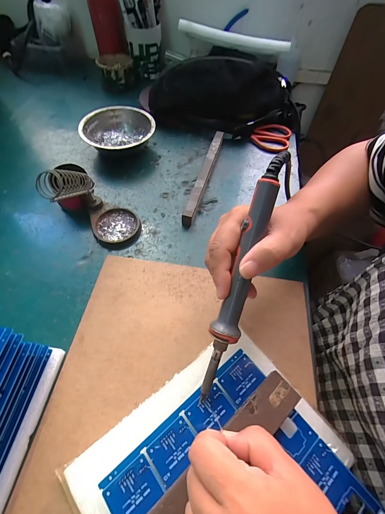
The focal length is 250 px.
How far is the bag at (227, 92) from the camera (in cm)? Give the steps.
Edges: (153, 83), (305, 109)
Actual size: about 28.3 cm
Apparent size = sqrt((305 - 153)^2 + (109 - 83)^2) = 154 px
Distance = focal length * actual size / apparent size = 250 * 28.3 / 154 = 45.9 cm
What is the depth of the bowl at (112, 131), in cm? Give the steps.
Edges: (77, 128), (155, 128)
Actual size: about 14.0 cm
Apparent size = 155 - 77 = 78 px
Distance = focal length * actual size / apparent size = 250 * 14.0 / 78 = 44.9 cm
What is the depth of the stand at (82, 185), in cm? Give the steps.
Edges: (45, 170), (134, 241)
Actual size: about 15.1 cm
Apparent size = sqrt((134 - 45)^2 + (241 - 170)^2) = 114 px
Distance = focal length * actual size / apparent size = 250 * 15.1 / 114 = 33.1 cm
